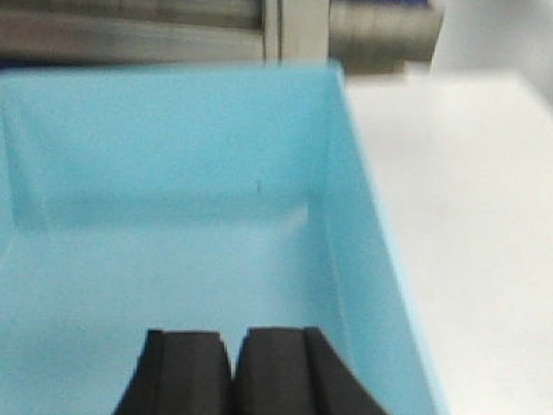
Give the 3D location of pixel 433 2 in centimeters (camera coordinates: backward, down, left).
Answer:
(-70.4, -20.6, -15.7)

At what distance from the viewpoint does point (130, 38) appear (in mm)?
665

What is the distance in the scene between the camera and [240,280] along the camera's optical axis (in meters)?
0.431

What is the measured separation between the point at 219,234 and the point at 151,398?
0.377 metres

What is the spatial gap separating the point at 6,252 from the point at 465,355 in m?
0.296

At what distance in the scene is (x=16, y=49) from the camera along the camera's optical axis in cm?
66.9

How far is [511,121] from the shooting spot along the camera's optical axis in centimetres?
59.7

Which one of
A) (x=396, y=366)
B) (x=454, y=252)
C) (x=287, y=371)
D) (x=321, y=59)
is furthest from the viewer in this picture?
(x=321, y=59)

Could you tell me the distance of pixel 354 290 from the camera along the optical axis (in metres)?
0.379

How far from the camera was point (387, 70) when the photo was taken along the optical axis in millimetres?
702

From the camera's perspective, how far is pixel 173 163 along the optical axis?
0.492 meters

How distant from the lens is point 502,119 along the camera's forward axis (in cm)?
60.2

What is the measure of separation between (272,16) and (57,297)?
1.165 ft

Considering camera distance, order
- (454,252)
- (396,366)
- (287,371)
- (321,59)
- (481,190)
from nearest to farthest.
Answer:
(287,371)
(396,366)
(454,252)
(481,190)
(321,59)

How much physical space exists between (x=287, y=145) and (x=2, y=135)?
20.0 cm

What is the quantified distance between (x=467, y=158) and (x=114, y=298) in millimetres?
295

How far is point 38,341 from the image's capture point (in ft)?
1.278

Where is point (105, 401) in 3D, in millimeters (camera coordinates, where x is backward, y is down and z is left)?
(-357, 101, 89)

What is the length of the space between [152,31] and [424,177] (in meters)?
0.306

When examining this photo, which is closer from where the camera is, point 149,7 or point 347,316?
point 347,316

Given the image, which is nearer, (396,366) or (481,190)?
(396,366)

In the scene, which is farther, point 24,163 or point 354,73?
point 354,73

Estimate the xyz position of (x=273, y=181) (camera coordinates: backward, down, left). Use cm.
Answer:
(-50.1, -1.9, 0.2)
